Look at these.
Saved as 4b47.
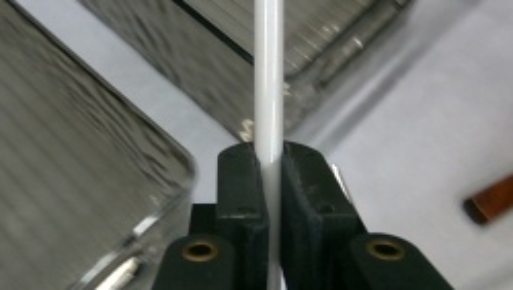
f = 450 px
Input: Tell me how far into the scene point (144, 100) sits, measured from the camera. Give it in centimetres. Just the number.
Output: 25.7
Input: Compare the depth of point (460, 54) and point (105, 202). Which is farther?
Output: point (460, 54)
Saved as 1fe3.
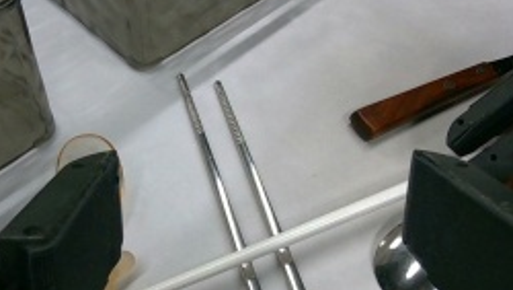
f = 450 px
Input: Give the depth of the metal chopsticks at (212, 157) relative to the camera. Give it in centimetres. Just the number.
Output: 20.6
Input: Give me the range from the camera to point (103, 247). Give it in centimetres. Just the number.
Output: 8.5
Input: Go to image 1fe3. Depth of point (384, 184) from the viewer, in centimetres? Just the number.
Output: 21.5
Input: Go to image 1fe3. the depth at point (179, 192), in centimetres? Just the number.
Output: 19.5
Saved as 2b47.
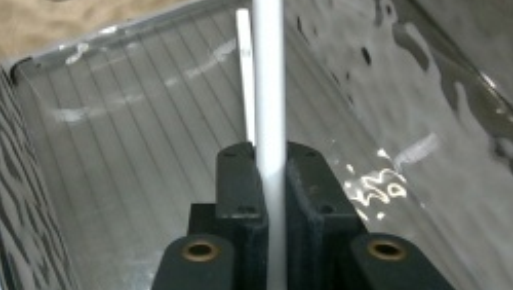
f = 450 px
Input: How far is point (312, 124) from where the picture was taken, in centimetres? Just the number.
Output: 21.9
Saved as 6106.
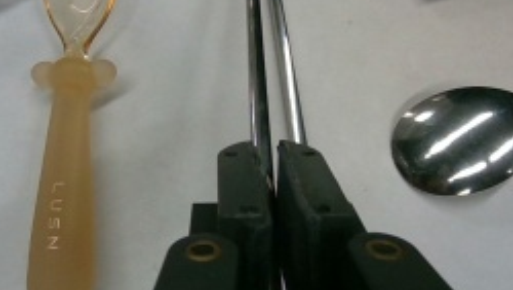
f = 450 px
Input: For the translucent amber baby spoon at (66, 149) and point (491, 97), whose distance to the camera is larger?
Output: point (491, 97)
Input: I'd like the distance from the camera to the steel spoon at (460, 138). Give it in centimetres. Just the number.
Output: 15.9
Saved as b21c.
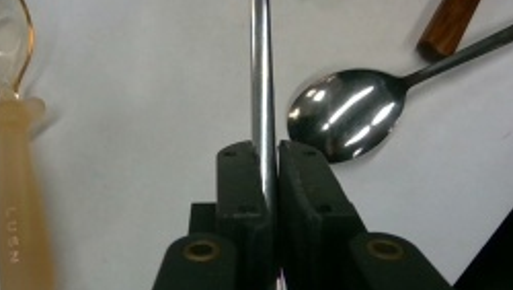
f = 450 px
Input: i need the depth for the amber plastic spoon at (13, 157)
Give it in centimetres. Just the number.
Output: 16.1
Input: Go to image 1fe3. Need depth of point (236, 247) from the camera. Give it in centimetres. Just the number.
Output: 18.3
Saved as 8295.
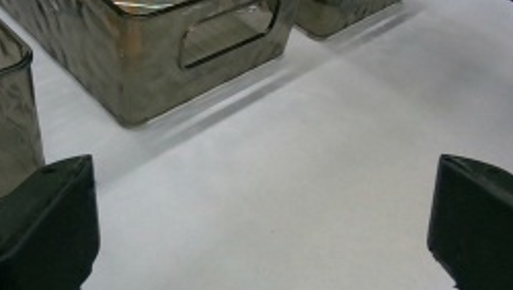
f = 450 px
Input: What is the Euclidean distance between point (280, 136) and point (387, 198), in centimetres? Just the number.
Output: 7.4
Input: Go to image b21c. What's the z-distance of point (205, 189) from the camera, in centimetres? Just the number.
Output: 18.2
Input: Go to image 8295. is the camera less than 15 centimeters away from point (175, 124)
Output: no
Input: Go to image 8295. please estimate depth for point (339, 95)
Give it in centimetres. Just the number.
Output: 33.0
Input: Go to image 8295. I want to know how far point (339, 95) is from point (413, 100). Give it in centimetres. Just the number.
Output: 6.1
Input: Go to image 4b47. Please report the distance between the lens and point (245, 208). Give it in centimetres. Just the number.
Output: 7.8
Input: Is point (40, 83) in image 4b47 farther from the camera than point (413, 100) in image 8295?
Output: no
